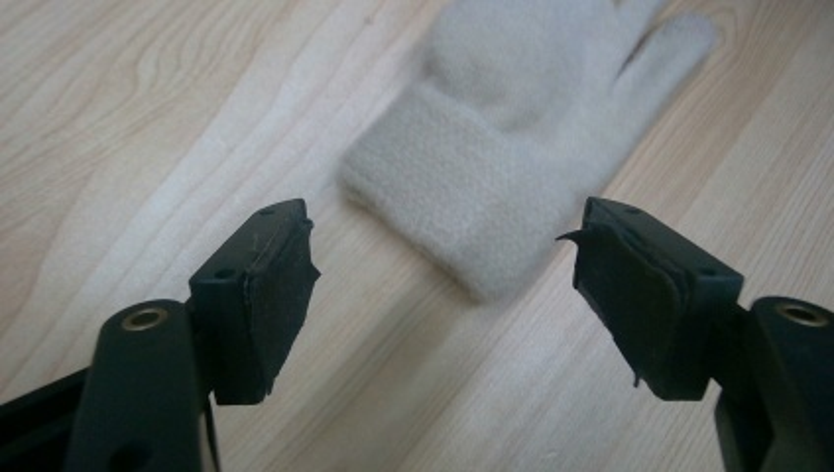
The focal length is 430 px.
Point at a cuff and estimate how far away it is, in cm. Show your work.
Location: (492, 168)
Endpoints: (378, 122), (546, 256)
Size in the image = √((546 − 378)² + (256 − 122)²) = 215 px
True size ≈ 8.0 cm
Distance from the camera = focal length × true size / size in the image = 430 × 8.0 / 215 = 16.0 cm
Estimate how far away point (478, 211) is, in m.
0.15
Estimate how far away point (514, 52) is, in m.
0.17
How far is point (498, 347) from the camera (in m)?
0.15
